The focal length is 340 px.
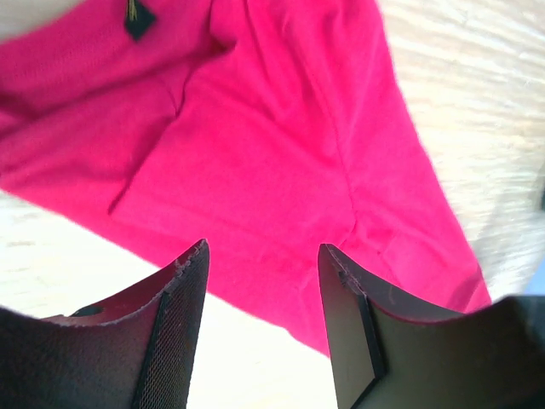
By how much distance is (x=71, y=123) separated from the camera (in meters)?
0.167

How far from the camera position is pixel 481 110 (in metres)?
0.321

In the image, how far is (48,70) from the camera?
15.4 cm

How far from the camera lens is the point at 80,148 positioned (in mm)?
174

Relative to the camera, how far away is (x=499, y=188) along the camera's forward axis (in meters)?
0.407

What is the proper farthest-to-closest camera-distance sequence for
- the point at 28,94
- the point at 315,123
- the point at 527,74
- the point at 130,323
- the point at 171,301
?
the point at 527,74
the point at 315,123
the point at 28,94
the point at 171,301
the point at 130,323

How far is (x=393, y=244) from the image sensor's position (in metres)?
0.341

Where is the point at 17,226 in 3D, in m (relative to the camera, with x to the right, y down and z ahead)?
(-0.136, 0.011, 0.176)

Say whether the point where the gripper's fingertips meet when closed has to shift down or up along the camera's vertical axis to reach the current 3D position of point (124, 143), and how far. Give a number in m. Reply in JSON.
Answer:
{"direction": "up", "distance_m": 0.053}

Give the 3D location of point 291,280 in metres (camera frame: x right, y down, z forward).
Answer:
(0.016, 0.066, 0.295)

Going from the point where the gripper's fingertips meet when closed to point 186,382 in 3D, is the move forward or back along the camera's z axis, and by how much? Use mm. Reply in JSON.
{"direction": "back", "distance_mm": 44}

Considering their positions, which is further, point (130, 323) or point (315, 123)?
point (315, 123)

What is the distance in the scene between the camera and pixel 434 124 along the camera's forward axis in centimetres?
29.8

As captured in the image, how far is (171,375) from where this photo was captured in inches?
3.49

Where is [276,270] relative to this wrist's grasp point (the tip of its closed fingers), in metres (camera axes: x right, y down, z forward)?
(0.006, 0.036, 0.134)

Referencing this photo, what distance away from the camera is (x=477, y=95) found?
1.013 feet

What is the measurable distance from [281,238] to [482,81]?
0.768 ft

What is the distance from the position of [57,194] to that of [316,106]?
163mm

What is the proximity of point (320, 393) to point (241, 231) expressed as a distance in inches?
11.64

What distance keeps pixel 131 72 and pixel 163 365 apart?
0.146m

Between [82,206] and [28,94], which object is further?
[82,206]

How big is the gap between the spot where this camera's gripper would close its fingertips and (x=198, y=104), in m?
0.097

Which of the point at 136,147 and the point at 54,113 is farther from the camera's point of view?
the point at 136,147

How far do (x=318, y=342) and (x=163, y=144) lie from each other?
0.877ft

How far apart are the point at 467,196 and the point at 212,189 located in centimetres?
30.6

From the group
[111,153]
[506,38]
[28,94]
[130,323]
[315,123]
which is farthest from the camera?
[506,38]

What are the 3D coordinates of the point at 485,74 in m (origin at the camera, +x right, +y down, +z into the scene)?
(0.193, -0.120, 0.300)
